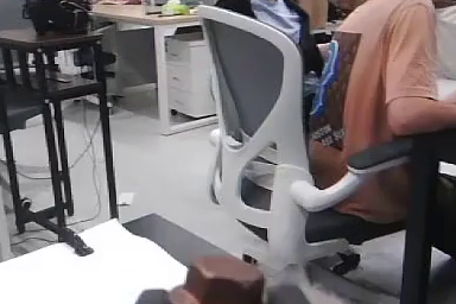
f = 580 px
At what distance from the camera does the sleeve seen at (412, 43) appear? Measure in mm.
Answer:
~1357 millimetres
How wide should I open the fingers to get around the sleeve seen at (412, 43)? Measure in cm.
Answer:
~11.5 centimetres
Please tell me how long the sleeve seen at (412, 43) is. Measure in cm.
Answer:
~22.2 centimetres
